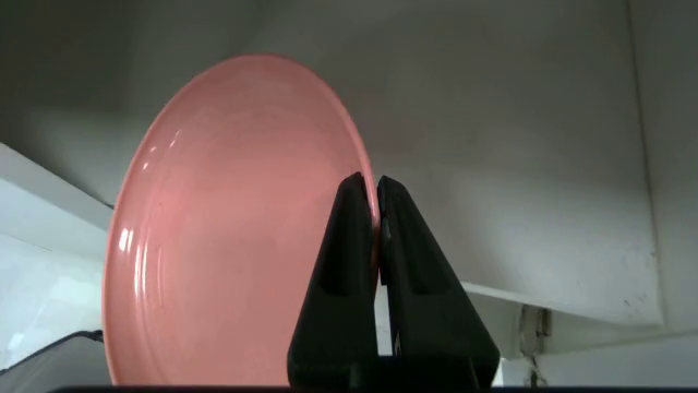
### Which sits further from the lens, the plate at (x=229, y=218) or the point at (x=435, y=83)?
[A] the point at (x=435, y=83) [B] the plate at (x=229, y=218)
[A]

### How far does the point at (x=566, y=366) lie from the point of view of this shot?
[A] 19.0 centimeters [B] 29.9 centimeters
[B]

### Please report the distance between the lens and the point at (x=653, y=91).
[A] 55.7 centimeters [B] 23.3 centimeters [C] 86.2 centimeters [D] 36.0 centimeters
[B]

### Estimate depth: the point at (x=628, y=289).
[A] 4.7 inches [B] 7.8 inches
[B]

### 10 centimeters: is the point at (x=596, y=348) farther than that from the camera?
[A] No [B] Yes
[B]

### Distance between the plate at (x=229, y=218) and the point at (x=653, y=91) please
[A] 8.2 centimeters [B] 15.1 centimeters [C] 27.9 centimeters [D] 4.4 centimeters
[C]

